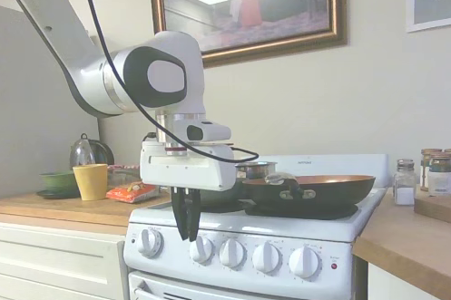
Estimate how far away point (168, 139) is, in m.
0.584
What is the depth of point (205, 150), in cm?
56.4
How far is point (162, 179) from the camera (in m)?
0.640
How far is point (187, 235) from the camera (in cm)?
63.4
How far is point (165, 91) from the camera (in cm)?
51.6
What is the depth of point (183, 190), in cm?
62.4
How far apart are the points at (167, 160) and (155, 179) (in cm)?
4.5
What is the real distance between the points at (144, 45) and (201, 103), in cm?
13.4
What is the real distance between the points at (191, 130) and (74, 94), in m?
0.188
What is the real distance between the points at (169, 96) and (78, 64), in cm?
15.1
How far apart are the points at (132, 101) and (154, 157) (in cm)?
15.9
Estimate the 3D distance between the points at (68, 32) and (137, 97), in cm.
14.8
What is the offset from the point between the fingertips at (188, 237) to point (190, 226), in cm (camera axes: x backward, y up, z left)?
1.8, 2.2, -0.6
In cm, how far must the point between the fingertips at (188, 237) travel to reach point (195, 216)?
4.3
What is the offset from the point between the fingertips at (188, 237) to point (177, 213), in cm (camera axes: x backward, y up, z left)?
0.8, 4.3, 1.8
